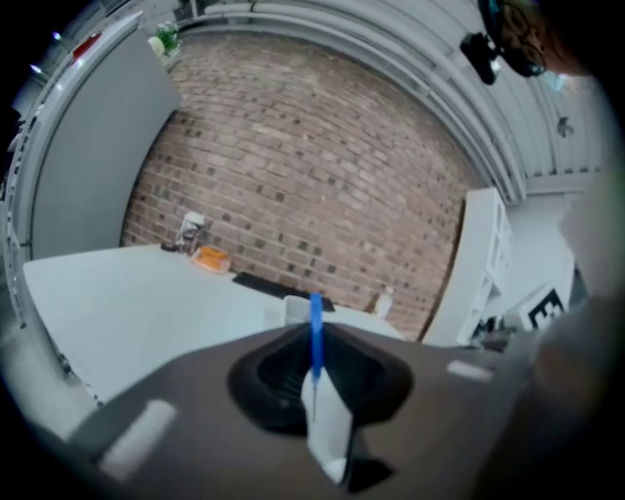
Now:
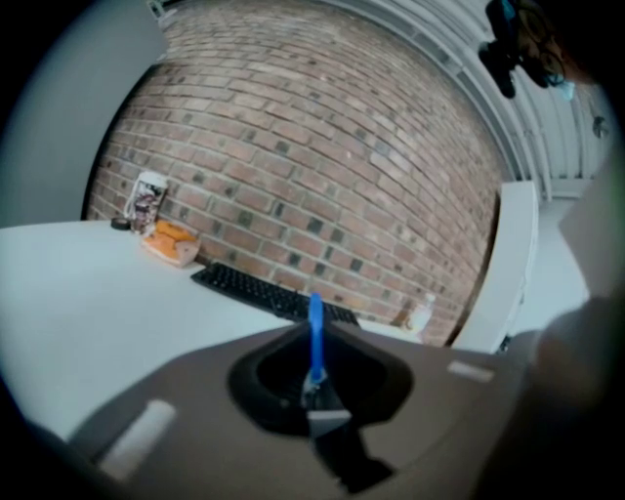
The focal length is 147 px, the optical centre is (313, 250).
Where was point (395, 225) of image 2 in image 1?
[358, 241]
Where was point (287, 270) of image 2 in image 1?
[287, 274]
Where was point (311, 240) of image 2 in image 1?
[301, 255]
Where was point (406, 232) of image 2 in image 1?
[367, 245]
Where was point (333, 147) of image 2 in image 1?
[312, 194]
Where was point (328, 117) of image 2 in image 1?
[309, 171]
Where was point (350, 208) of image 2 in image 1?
[325, 233]
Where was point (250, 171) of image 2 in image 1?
[260, 213]
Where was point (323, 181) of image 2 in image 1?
[307, 217]
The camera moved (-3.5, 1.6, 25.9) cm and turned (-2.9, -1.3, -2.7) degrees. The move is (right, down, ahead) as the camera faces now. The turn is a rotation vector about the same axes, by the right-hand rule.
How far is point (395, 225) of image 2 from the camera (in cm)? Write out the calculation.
Same point in image 1: (358, 241)
Lens distortion: too large to triangulate
Depth by eye ≈ 47.1 cm
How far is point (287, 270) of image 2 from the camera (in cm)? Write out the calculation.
Same point in image 1: (287, 274)
Lens distortion: small
Without the rotation = (287, 274) rotated by (2.9, 1.3, 2.7) degrees = (290, 265)
Disparity in y = 265 - 270 = -5 px, too small to triangulate
Depth by eye ≈ 42.7 cm
